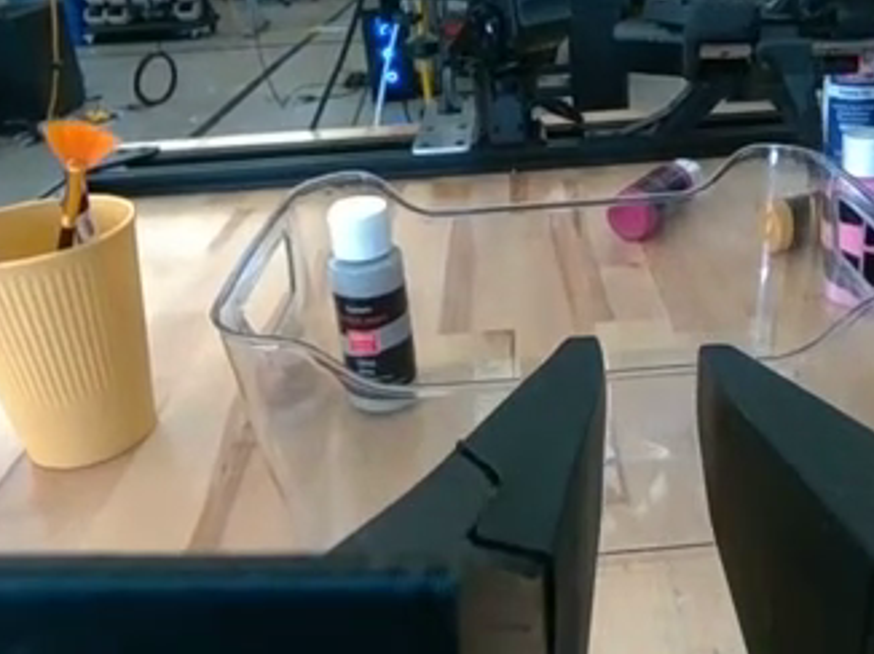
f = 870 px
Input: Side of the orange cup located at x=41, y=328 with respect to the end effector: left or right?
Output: left
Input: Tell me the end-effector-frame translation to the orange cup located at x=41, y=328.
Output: left: 23.6 cm; down: 11.1 cm; forward: 23.2 cm
